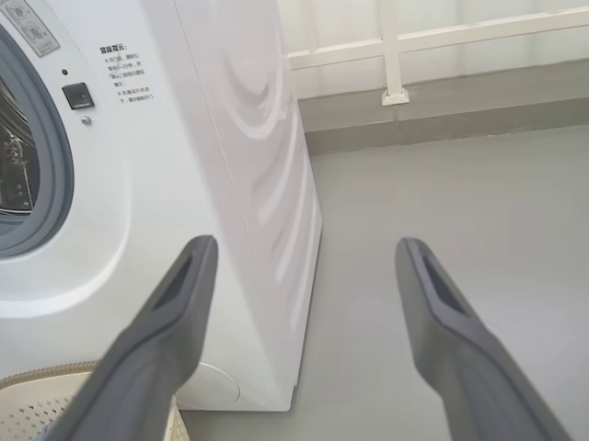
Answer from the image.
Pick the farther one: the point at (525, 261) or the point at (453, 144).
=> The point at (453, 144)
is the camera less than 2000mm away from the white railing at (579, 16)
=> Yes
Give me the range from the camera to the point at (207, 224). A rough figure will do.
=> 422mm
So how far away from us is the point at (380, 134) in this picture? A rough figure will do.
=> 1182mm
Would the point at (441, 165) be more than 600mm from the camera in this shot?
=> Yes
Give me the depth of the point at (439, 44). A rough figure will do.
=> 1164mm
